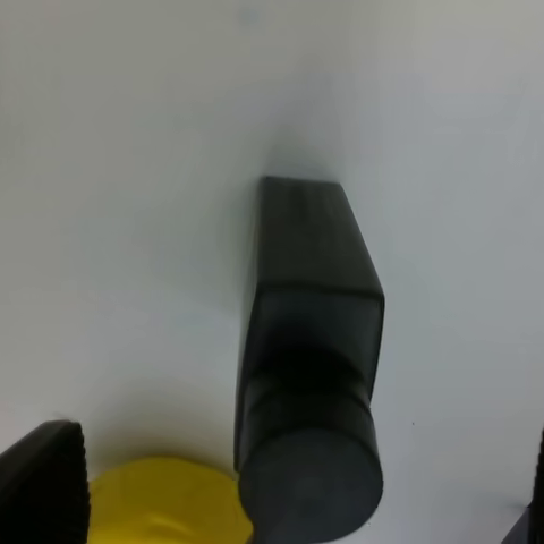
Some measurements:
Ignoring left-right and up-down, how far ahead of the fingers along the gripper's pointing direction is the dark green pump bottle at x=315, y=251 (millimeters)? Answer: 72 millimeters.
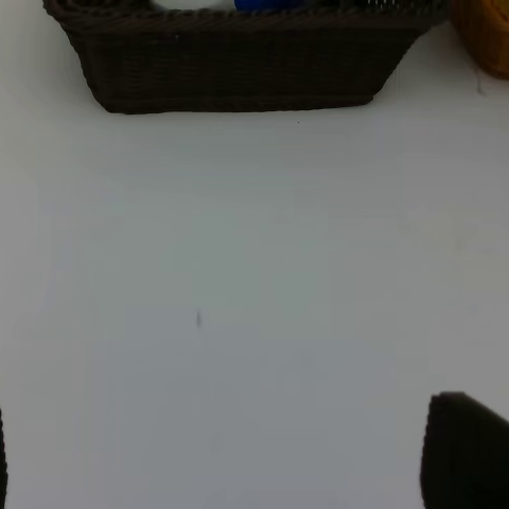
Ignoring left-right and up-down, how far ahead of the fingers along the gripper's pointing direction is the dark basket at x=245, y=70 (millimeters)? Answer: 416 millimeters.
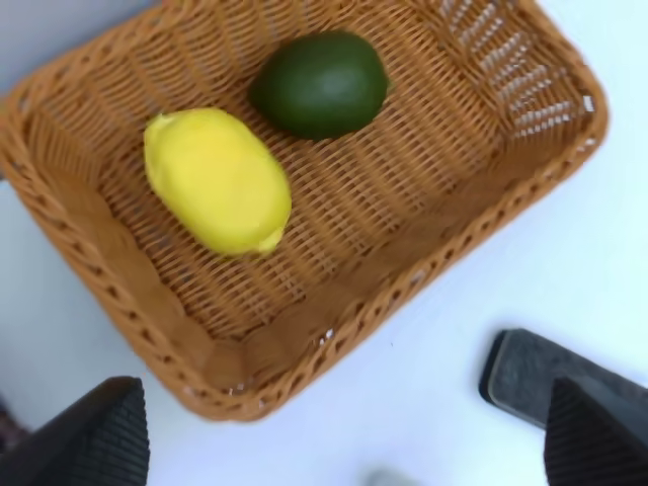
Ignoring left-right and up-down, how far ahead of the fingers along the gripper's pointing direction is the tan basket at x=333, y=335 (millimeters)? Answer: 155 millimeters.
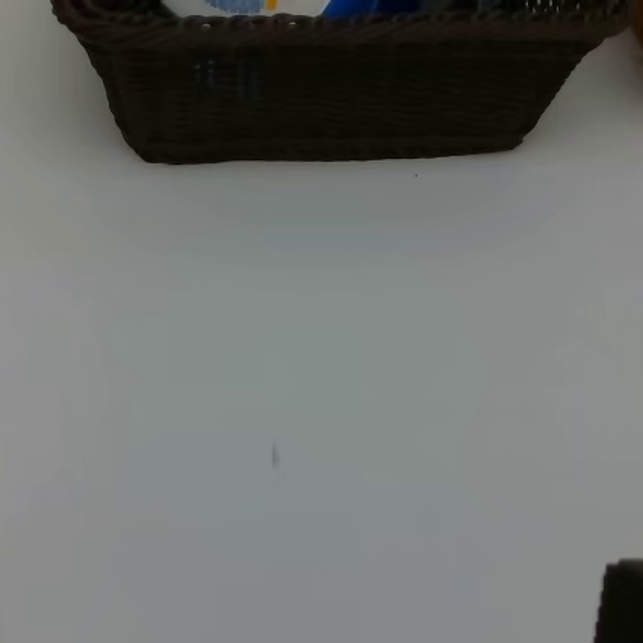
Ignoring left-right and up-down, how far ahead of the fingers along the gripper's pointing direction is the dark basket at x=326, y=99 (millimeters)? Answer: 416 millimeters.
